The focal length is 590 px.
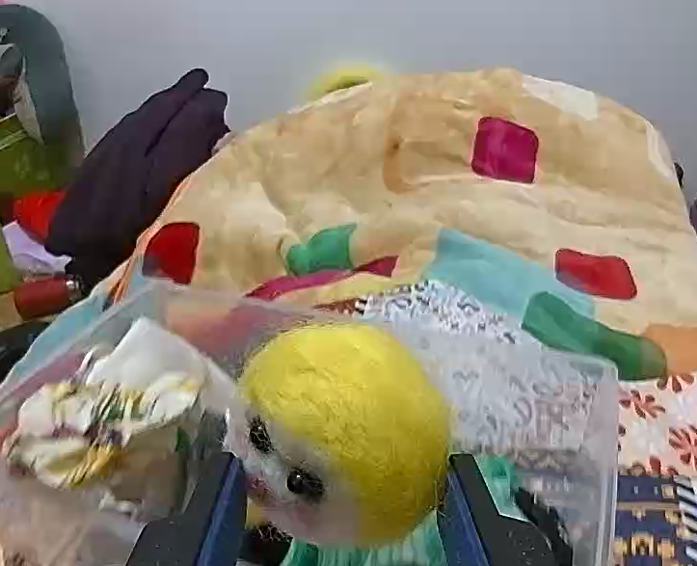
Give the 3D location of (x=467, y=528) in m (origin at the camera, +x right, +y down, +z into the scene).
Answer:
(0.020, 0.040, 0.090)

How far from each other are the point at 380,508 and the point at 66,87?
1867 mm

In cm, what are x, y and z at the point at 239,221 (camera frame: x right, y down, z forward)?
(-14.1, -8.1, 76.6)

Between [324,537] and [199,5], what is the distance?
5.576 ft

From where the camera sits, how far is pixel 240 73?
63.72 inches

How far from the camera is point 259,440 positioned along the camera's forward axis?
112 millimetres

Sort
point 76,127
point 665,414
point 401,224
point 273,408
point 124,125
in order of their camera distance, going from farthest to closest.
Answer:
point 76,127
point 124,125
point 401,224
point 665,414
point 273,408

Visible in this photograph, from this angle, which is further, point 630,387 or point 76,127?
point 76,127

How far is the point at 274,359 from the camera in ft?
0.378

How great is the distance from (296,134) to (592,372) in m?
0.668

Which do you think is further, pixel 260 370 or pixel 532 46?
pixel 532 46

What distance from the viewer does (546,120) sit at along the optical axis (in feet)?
2.503

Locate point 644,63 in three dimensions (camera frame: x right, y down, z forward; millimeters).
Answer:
(779, -593, 1367)

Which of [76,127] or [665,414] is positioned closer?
[665,414]

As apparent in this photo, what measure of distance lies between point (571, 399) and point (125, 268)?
0.604m

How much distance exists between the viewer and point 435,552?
176 millimetres

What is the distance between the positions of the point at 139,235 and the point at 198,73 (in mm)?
406

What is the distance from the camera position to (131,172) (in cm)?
89.3

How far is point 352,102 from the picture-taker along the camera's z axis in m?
0.829

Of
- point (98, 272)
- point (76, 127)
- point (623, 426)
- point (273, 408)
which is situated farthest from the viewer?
point (76, 127)

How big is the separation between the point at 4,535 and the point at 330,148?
66.3 cm

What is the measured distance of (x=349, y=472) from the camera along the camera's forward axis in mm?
102

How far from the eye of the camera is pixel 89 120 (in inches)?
69.82
